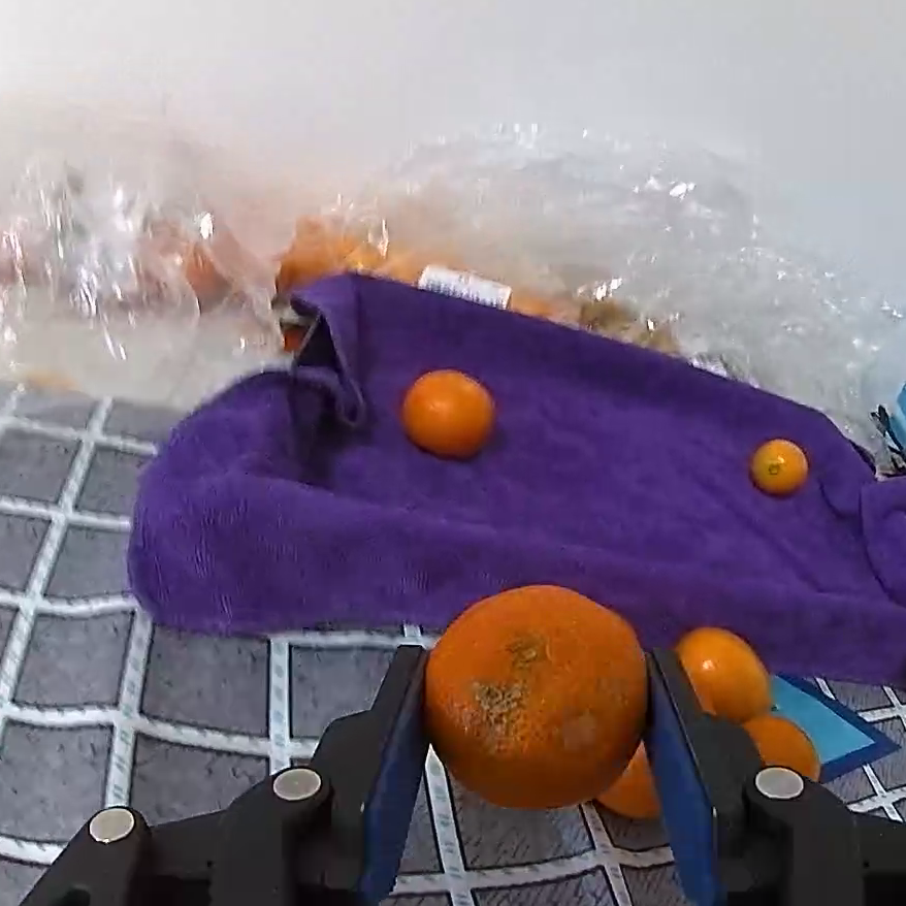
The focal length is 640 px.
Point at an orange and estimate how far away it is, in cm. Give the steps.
Position in the image: (537, 681)
Edge pixels: (424, 697), (646, 697)
Span in pixels = 646 - 424 = 222 px
Physical span ≈ 3.7 cm
Depth = focal length × physical span / span in pixels = 640 × 3.7 / 222 = 10.7 cm
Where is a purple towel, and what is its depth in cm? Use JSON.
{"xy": [290, 505], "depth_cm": 16.9}
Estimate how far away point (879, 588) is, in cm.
30.9
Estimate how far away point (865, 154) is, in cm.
45.1
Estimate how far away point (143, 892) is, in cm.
5.5
